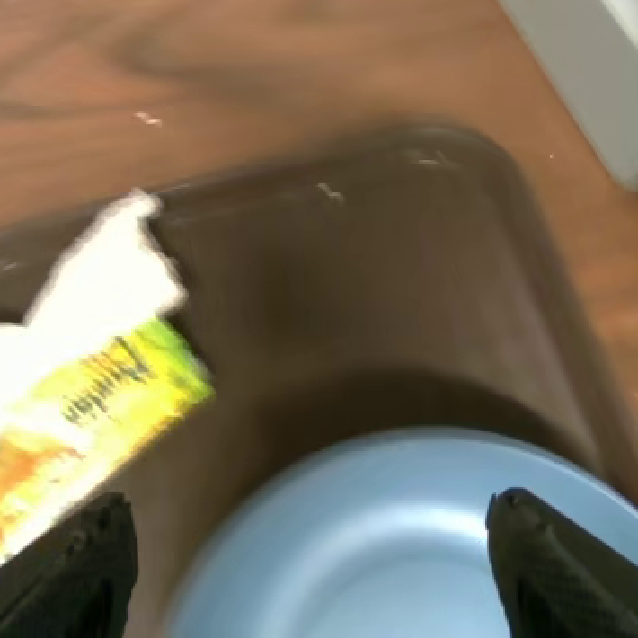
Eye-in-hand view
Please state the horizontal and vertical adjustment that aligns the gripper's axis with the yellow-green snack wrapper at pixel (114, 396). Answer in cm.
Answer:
8.4 cm left / 7.2 cm down
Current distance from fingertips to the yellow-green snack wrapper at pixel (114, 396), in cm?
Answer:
18.1 cm
